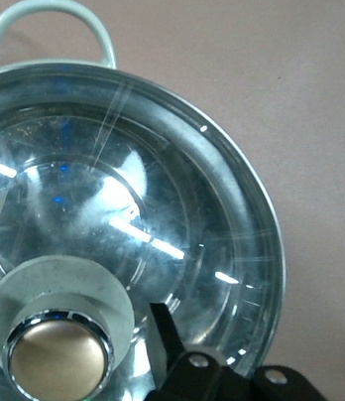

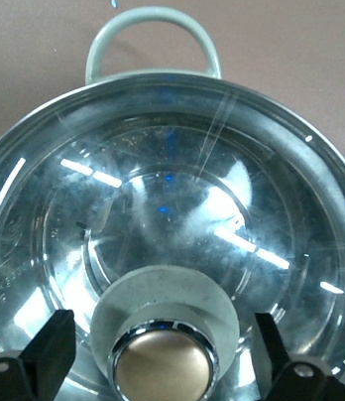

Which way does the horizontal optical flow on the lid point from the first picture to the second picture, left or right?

Right.

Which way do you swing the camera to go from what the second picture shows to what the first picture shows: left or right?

Right.

